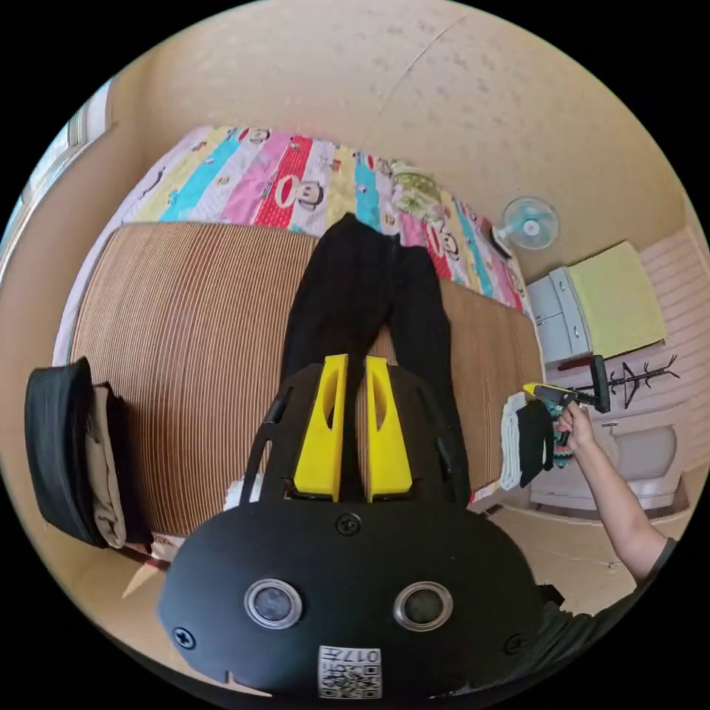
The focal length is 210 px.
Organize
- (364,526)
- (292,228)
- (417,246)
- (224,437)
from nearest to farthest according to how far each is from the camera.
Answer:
(364,526) → (224,437) → (292,228) → (417,246)

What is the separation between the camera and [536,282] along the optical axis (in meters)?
1.453

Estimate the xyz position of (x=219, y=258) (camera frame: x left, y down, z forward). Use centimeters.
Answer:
(31.6, -23.3, 37.2)

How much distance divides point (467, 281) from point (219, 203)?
2.882ft

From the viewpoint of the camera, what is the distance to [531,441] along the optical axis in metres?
0.576

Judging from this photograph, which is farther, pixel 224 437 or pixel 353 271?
pixel 353 271

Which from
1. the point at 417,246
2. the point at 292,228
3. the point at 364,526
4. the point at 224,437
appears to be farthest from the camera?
the point at 417,246

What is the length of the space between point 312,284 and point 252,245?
7.17 inches

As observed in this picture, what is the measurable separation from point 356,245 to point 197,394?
514 millimetres

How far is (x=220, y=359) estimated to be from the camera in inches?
13.67

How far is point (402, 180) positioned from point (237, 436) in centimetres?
105.8

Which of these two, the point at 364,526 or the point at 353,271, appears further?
the point at 353,271

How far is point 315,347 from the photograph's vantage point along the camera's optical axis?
0.405m

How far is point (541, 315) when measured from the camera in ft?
4.698

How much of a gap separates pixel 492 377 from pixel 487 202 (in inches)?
43.08

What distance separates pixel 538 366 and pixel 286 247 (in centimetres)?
119.9

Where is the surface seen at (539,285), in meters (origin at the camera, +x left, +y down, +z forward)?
(-1.683, -0.709, 1.421)

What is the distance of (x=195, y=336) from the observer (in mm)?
333

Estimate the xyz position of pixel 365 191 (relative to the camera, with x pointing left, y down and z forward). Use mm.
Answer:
(-24, -621, 607)

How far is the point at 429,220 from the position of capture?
717mm

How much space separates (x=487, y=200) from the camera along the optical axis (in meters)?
0.874

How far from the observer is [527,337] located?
2.731 ft
